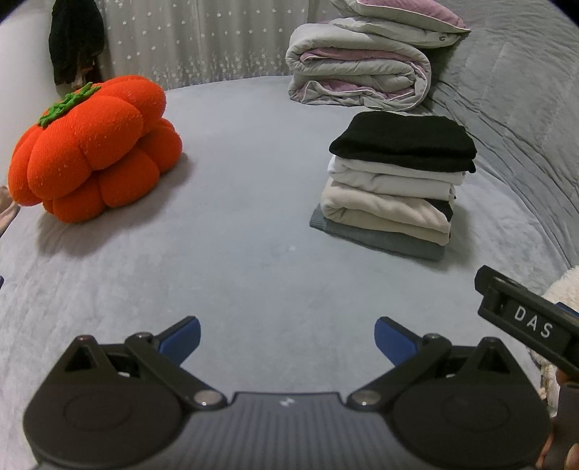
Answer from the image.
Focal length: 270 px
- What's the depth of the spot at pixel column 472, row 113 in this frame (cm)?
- 56.0 cm.
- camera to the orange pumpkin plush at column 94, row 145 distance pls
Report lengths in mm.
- 301 mm.
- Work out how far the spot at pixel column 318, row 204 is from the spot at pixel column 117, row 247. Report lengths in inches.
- 12.4 in.
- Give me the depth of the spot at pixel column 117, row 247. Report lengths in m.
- 0.365 m.
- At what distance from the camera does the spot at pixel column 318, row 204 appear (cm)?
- 37.8 cm.
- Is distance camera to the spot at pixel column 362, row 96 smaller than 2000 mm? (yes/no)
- Yes.
